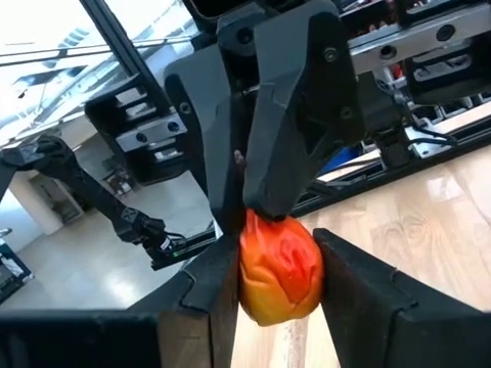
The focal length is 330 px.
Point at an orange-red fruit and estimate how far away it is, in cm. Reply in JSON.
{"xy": [281, 268], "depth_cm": 8.6}
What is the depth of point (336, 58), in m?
0.122
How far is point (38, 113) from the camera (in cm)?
471.6
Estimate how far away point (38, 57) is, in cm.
378.4
